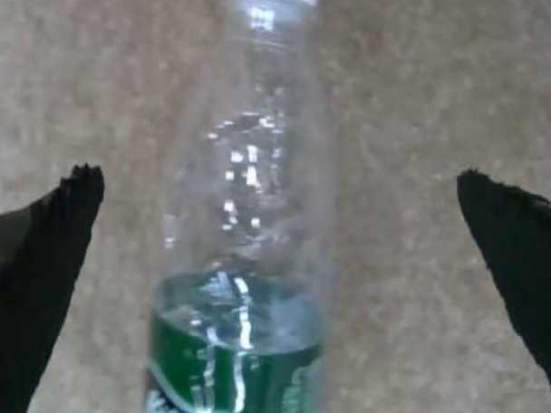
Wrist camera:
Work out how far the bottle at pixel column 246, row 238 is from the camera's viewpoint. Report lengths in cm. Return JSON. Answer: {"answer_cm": 14.9}
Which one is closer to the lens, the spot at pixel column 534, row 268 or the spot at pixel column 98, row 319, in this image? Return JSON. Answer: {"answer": "spot at pixel column 534, row 268"}
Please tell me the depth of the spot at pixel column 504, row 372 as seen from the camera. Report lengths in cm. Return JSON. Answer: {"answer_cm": 19.4}
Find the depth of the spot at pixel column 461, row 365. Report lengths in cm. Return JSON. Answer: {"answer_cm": 19.4}
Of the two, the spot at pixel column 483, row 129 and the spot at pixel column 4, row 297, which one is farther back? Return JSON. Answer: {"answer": "spot at pixel column 483, row 129"}
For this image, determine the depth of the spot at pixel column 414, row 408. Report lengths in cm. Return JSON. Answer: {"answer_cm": 19.9}
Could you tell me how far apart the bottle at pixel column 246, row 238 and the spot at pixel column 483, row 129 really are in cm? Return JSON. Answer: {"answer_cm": 10.1}
